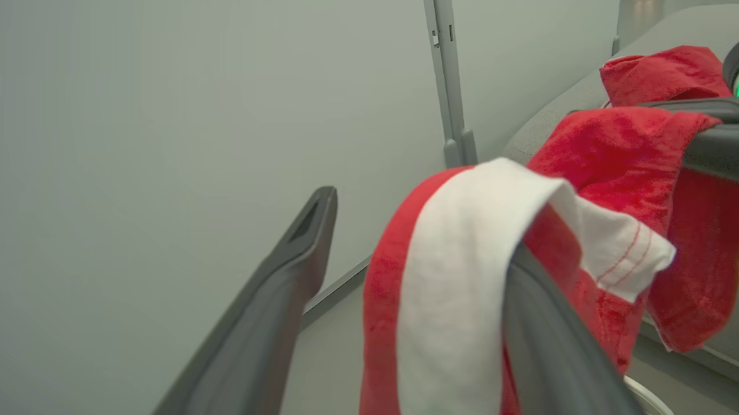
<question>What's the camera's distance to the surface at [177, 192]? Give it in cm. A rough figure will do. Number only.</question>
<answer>47</answer>
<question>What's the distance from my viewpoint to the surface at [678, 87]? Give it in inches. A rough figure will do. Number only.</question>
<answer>13</answer>
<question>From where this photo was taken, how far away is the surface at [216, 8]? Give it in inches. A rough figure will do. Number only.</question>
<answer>16</answer>
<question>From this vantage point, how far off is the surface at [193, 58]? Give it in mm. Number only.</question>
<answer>425</answer>
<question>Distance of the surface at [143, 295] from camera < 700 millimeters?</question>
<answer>Yes.</answer>
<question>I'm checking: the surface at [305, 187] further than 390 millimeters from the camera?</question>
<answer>Yes.</answer>
